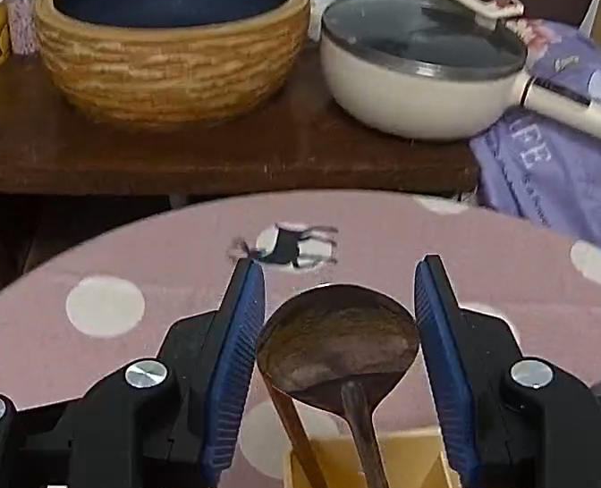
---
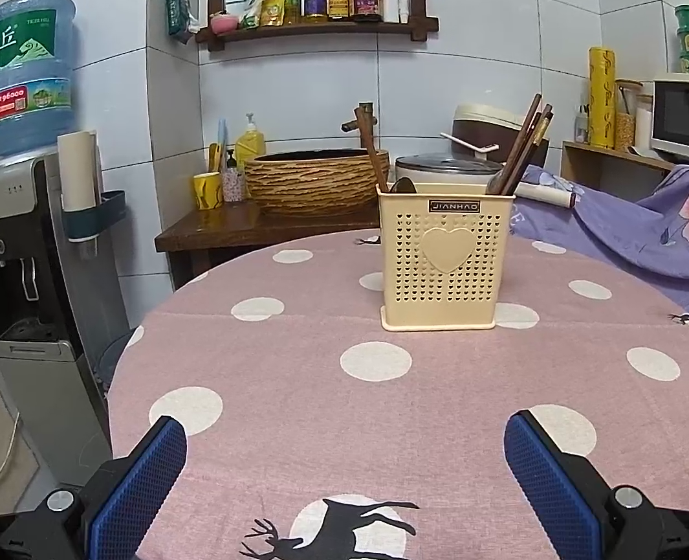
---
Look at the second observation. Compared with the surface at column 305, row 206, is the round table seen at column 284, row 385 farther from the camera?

Nope

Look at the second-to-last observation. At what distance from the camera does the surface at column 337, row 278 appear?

50.8 centimetres from the camera.

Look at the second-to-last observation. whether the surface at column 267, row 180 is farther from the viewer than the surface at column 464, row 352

Yep

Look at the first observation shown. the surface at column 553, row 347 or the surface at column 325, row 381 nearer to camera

It looks like the surface at column 325, row 381 is nearer.

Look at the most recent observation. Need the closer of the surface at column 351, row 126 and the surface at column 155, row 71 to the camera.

The surface at column 155, row 71.

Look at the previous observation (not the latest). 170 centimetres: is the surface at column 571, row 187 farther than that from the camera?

Nope

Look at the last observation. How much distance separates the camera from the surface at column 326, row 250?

71.7 centimetres or so.

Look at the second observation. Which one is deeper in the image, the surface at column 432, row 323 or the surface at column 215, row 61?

That's the surface at column 215, row 61.

